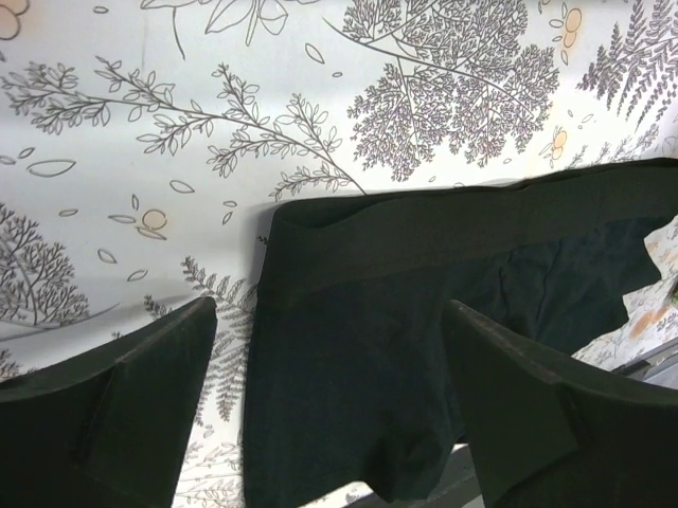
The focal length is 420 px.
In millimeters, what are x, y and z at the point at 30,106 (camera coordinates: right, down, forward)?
(-79, -40, 107)

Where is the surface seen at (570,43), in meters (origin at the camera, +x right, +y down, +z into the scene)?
(0.114, -0.102, 0.196)

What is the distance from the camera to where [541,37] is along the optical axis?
185mm

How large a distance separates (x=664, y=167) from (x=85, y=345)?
0.346 meters

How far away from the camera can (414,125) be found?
173 mm

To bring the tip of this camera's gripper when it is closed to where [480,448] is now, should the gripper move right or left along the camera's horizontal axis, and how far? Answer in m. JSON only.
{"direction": "right", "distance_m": 0.042}

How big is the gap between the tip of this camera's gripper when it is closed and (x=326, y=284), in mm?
33

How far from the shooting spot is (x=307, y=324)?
7.54 inches

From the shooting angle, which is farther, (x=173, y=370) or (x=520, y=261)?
(x=520, y=261)

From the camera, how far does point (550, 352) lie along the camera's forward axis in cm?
9.3

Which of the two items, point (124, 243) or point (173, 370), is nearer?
point (173, 370)

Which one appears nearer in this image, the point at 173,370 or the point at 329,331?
the point at 173,370

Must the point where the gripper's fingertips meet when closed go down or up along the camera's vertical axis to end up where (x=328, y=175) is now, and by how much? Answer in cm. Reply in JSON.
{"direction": "up", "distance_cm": 5.0}

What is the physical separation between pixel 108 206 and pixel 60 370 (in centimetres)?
6.2

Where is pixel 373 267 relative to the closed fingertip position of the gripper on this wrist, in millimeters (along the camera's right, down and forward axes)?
(21, -14, 41)

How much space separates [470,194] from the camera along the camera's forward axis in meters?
0.204

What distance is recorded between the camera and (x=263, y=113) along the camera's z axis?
0.139 metres

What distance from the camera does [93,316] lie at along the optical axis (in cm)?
14.2

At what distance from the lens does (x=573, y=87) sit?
21.2 centimetres

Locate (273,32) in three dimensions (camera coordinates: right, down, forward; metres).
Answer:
(-0.018, -0.070, 0.128)

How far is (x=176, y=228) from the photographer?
142 millimetres

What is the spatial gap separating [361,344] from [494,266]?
9.2 centimetres

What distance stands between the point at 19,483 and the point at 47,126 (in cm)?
9.1

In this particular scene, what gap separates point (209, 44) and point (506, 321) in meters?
0.238

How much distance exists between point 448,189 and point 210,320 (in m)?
0.126

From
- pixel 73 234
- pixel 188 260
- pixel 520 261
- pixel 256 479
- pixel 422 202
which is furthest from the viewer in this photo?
pixel 520 261

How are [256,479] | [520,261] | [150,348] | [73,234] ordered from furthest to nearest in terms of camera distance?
[520,261]
[256,479]
[73,234]
[150,348]
